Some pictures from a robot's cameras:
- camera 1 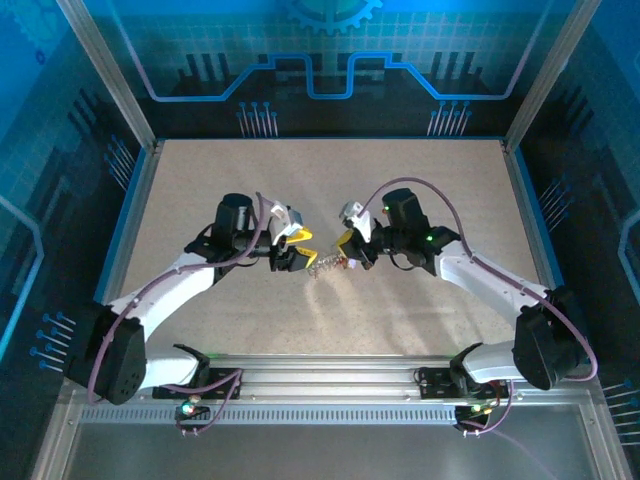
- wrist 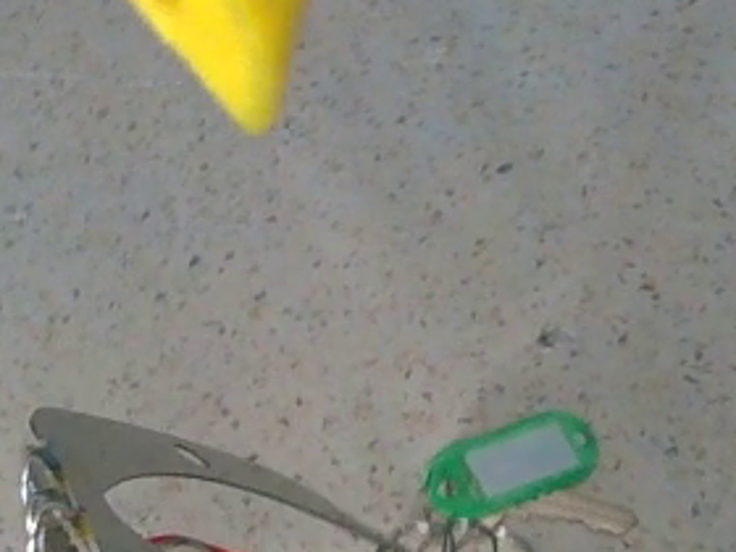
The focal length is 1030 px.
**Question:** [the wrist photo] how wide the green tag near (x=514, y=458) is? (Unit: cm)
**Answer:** 2.2

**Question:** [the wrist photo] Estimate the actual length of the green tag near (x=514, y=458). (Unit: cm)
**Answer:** 4.9

